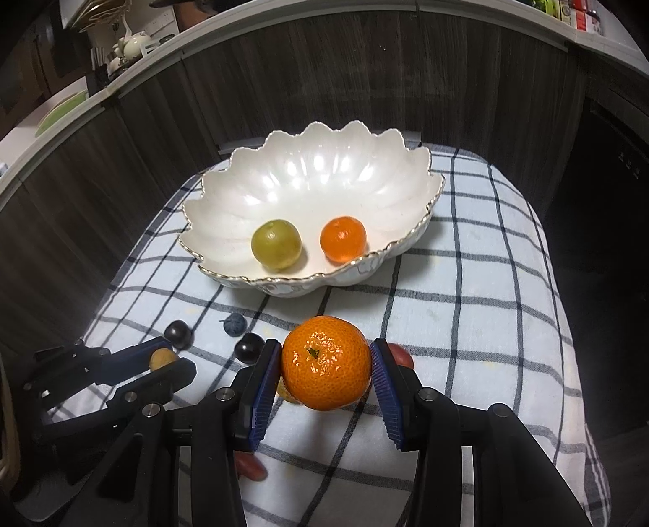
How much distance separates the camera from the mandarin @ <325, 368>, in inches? 4 in
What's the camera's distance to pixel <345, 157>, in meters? 0.35 m
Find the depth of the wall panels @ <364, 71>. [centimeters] 45 cm
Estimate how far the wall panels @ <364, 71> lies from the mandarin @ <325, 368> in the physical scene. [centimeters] 59 cm
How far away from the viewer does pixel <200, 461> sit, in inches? 2 in
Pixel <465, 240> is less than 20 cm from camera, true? No
